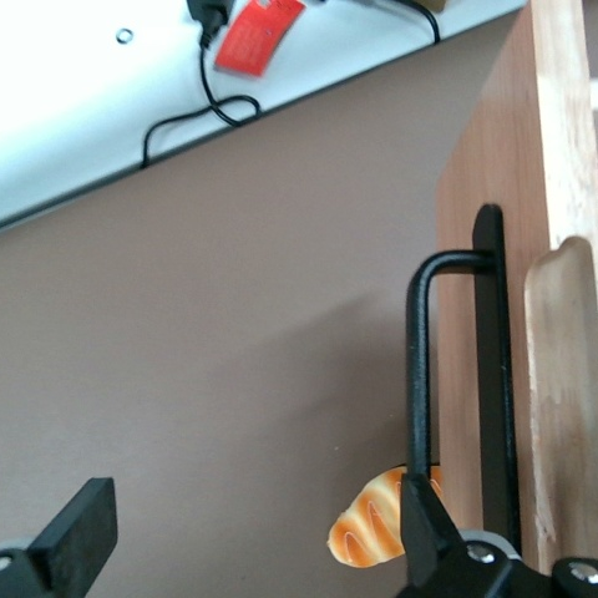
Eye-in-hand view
hand lateral shift for the handle at (420, 374) = 61 millimeters to the right.
the handle at (420, 374) forward separation from the fingertips along the approach axis = 22 millimeters.
